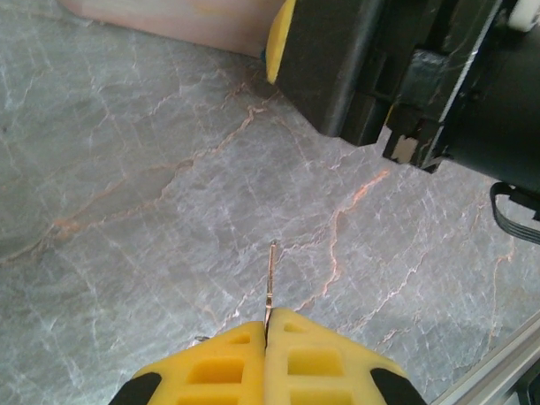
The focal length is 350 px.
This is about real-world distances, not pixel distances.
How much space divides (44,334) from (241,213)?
0.111 metres

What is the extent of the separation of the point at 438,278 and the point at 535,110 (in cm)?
23.2

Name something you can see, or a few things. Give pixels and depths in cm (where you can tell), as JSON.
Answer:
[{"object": "table", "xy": [115, 210], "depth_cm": 16.3}, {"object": "key", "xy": [270, 276]}]

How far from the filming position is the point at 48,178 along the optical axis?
14.9 cm

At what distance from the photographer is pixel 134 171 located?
0.562 feet

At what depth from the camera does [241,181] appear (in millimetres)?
207

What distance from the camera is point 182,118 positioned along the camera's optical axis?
190 millimetres

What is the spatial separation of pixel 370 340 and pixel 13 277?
0.728ft

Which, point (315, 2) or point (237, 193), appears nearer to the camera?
point (315, 2)

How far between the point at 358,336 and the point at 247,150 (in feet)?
0.495

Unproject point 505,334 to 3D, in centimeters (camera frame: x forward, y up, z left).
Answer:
(37.0, -14.0, -24.9)

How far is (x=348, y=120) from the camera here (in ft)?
0.452

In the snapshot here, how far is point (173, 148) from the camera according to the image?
185 millimetres

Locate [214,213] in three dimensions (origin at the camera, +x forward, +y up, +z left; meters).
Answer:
(0.194, -0.006, 0.031)

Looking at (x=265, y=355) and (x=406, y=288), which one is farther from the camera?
(x=406, y=288)

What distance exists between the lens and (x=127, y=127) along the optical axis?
17.2cm

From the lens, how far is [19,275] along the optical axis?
0.138 metres

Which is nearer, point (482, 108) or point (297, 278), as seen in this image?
point (482, 108)
